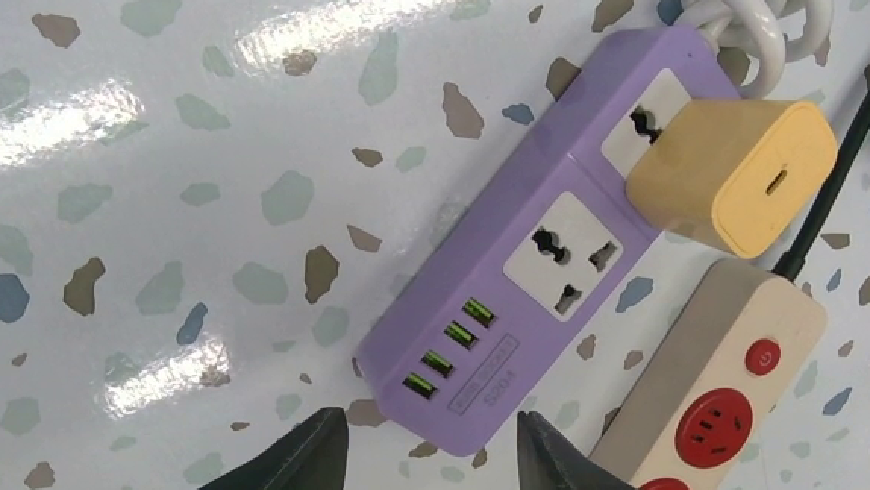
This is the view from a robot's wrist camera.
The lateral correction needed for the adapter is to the right.
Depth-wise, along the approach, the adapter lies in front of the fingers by 2.1 inches.
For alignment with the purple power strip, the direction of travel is right.
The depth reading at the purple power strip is 7.9 inches.
